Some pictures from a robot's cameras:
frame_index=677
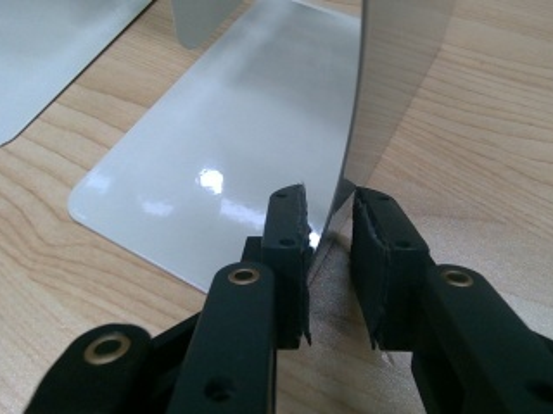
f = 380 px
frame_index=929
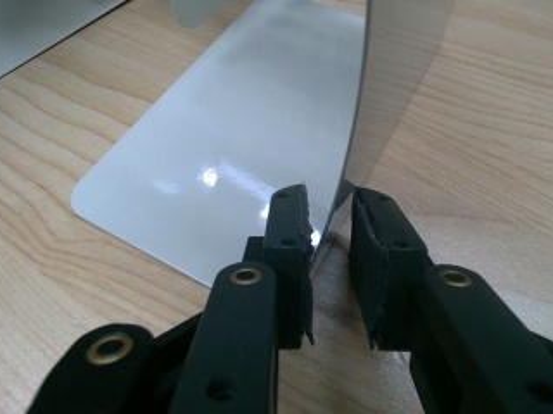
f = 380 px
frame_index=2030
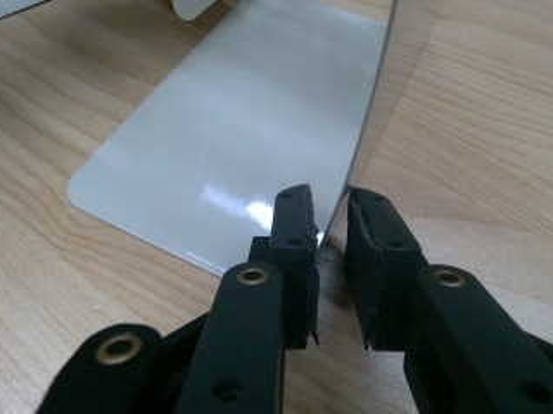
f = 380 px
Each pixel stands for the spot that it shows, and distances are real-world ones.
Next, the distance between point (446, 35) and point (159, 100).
129 millimetres
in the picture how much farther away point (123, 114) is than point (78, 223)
24 millimetres
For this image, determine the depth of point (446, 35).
165 millimetres
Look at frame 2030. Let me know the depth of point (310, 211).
92 millimetres
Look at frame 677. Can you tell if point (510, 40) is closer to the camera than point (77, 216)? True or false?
false
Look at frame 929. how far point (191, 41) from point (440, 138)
115 millimetres
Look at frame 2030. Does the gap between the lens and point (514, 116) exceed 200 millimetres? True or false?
false
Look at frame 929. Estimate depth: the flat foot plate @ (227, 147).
136 millimetres
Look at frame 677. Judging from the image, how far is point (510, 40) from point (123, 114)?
165 millimetres
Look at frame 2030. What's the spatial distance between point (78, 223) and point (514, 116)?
160 millimetres
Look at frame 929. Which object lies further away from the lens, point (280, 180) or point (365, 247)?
point (280, 180)
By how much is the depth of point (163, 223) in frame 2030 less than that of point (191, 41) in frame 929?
49 millimetres
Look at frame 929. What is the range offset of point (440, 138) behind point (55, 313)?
21 millimetres
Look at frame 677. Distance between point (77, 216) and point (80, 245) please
11 millimetres
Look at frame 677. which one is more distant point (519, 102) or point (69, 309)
point (519, 102)
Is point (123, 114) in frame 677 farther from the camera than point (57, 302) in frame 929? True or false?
true
